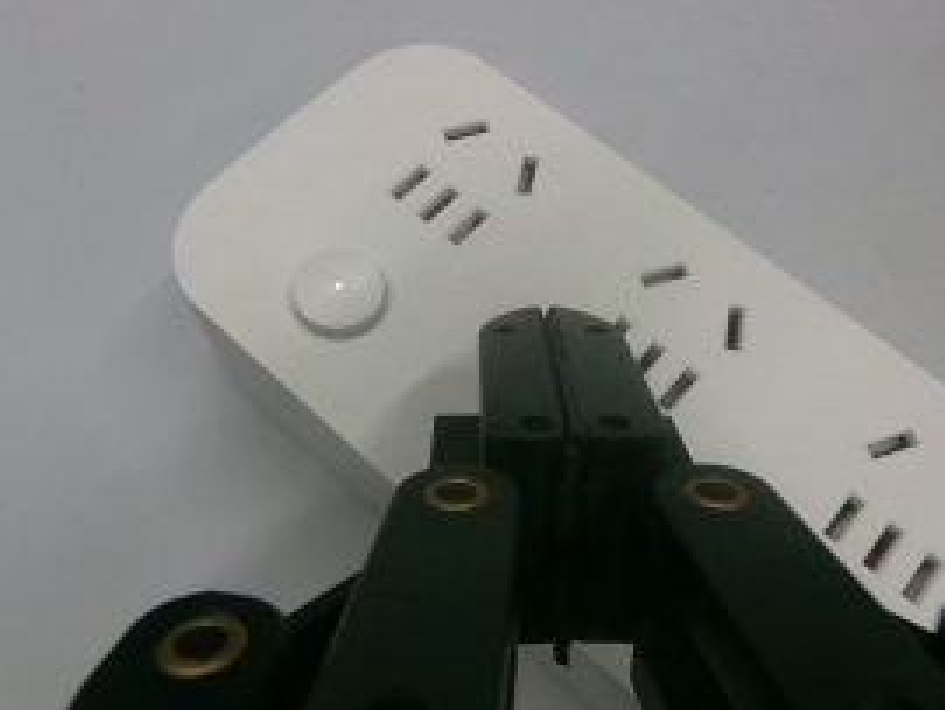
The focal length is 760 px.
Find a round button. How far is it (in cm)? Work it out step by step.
Location: (341, 292)
Edge pixels: (292, 295), (386, 295)
Apparent span = 386 - 292 = 94 px
Real span ≈ 1.4 cm
Depth = focal length * real span / apparent span = 760 * 1.4 / 94 = 11.3 cm
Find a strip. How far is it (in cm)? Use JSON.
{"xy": [799, 375], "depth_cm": 11.6}
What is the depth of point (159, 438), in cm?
14.1
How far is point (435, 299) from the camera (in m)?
0.118
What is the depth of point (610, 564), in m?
0.083
